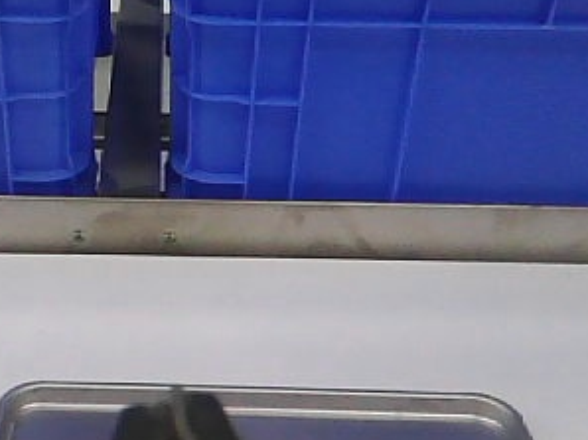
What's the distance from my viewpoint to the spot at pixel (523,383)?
approx. 49.0 centimetres

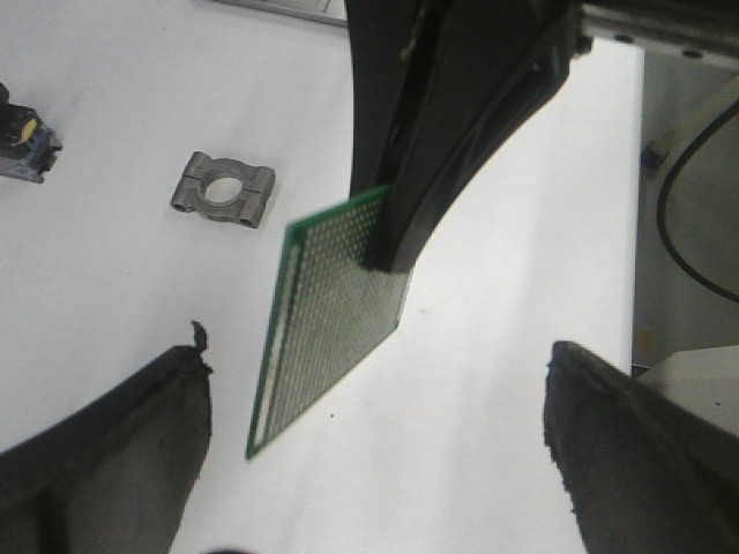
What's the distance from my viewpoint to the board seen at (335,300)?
approx. 14.4 centimetres

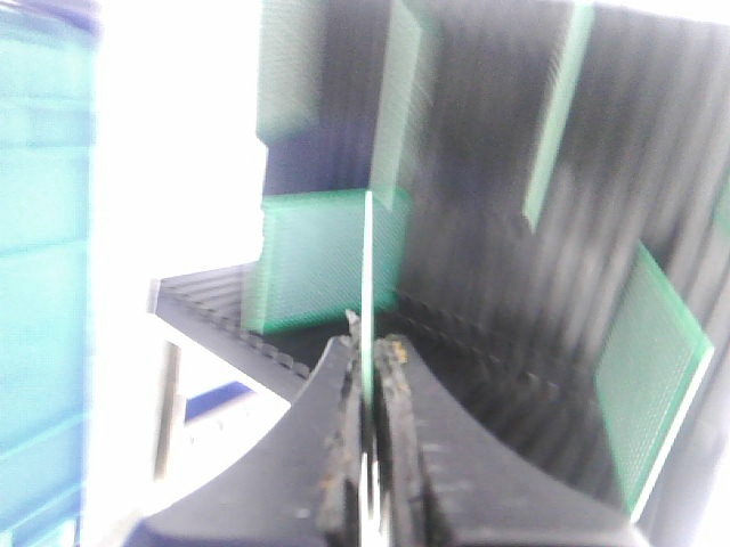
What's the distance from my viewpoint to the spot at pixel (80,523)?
approx. 44.7 centimetres

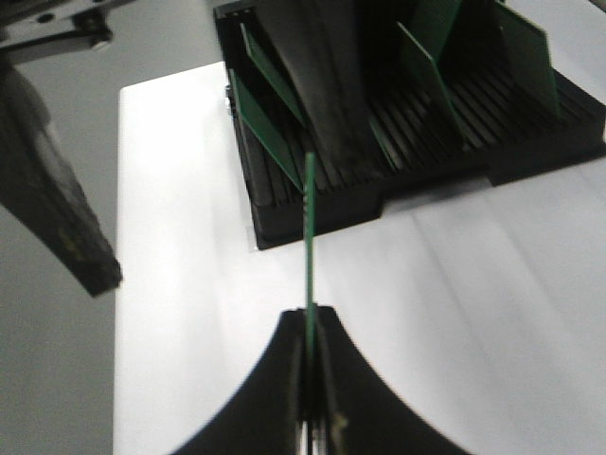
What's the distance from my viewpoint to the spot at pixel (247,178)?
approx. 34.7 centimetres

